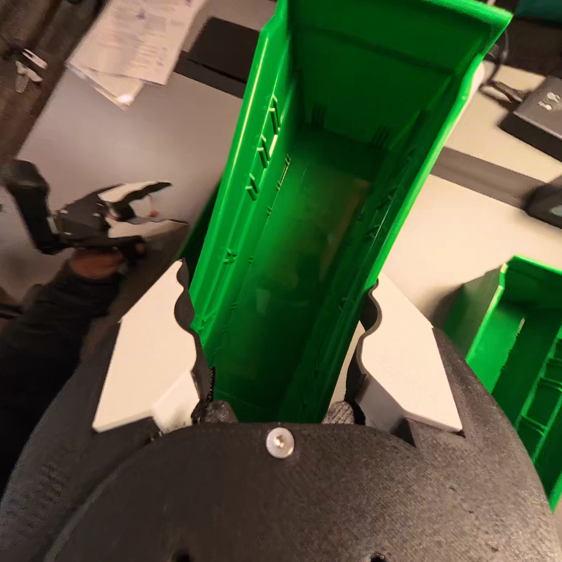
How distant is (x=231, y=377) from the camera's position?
23.4cm

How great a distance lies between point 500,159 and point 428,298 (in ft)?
0.731

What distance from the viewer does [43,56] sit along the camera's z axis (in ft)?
6.075

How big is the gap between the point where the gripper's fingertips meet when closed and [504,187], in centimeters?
38.0

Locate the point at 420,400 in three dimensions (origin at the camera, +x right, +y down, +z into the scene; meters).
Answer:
(0.037, 0.032, 0.063)

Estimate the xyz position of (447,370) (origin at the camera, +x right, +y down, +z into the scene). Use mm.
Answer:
(50, 27, 71)

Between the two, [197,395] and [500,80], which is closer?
[197,395]

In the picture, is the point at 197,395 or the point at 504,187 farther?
the point at 504,187

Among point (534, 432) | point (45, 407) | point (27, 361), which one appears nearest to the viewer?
point (534, 432)

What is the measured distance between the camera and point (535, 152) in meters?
0.329

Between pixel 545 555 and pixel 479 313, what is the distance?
26.0 centimetres

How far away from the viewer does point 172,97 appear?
0.463 m

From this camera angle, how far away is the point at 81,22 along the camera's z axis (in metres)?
1.811

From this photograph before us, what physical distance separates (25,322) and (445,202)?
26.93 inches

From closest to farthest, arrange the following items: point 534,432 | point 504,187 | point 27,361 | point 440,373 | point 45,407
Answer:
point 440,373
point 534,432
point 504,187
point 27,361
point 45,407

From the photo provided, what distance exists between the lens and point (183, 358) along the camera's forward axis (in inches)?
2.86

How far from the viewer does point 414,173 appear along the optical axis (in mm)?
116

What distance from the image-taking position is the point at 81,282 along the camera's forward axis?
366mm

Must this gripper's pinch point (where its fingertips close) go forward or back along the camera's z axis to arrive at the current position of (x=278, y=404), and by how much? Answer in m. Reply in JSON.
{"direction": "forward", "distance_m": 0.066}

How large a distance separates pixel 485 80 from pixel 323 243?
392 millimetres

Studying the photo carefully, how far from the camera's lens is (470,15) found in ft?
0.340

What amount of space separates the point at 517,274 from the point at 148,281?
0.524m

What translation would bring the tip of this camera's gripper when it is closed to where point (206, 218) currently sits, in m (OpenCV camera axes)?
(-0.089, -0.061, 0.132)

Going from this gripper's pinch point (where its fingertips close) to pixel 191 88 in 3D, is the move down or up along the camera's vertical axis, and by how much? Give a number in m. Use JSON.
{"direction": "up", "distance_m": 0.359}

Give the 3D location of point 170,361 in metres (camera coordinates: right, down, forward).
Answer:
(-0.033, 0.024, 0.071)

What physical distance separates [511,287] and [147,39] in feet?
2.559

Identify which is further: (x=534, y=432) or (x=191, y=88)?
(x=191, y=88)
